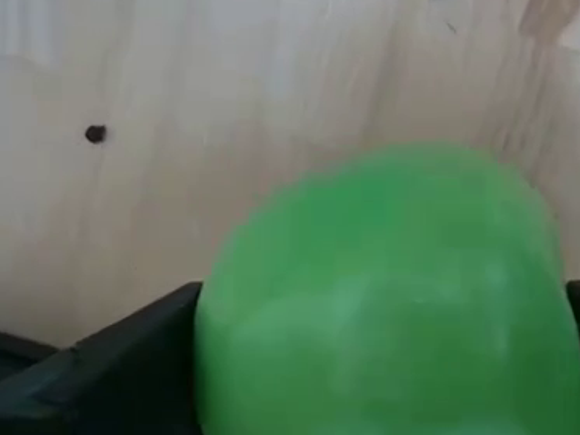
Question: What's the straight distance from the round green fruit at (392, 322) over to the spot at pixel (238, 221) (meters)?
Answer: 0.078 m

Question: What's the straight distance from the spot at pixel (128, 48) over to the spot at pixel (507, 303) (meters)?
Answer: 0.109 m

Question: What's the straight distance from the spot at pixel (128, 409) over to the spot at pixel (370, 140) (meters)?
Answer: 0.084 m

